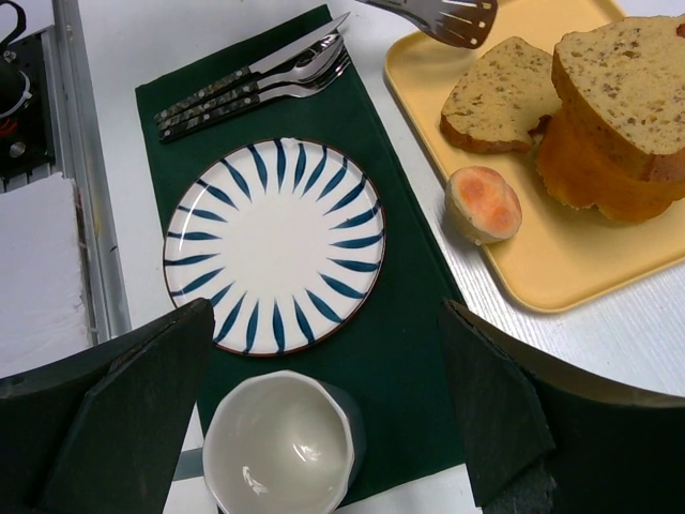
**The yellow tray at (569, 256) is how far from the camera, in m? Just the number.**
0.338

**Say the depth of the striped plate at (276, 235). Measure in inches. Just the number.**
14.9

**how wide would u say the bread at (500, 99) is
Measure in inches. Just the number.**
3.2

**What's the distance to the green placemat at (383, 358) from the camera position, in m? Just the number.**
0.328

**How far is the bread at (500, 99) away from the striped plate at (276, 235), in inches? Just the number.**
9.2

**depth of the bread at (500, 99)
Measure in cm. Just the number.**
36.8

